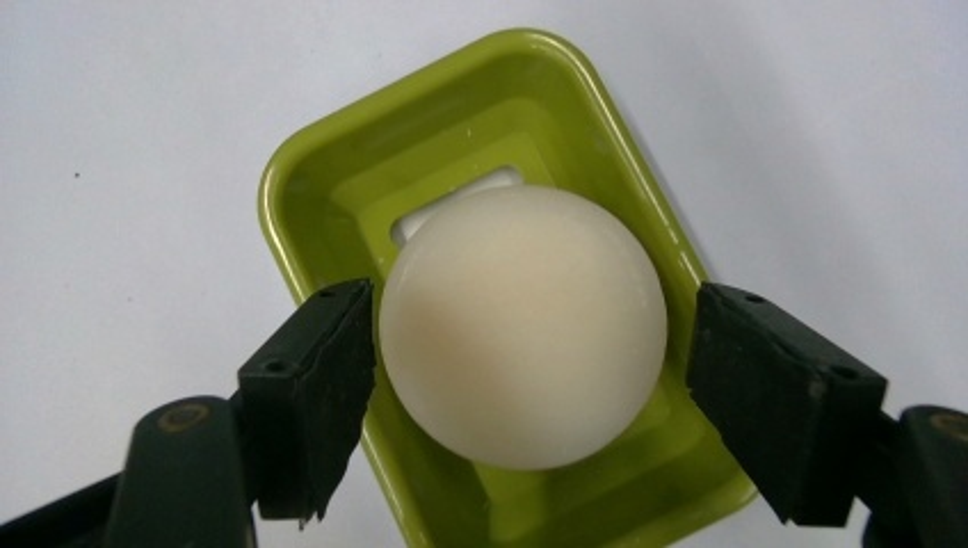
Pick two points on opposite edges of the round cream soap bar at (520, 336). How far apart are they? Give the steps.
Actual span ≈ 6.1 cm
Edge pixels: (489, 464), (556, 188)
Span in pixels = √((556 − 489)² + (464 − 188)²) = 284 px
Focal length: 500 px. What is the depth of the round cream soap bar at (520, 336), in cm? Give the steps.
Distance = focal length × actual span ÷ span in pixels = 500 × 6.1 ÷ 284 = 10.7 cm
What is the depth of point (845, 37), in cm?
15.0
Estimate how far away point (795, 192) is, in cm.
14.8
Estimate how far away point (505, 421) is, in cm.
10.4
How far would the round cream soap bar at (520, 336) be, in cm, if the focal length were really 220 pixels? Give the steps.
Distance = focal length × actual span ÷ span in pixels = 220 × 6.1 ÷ 284 = 4.7 cm
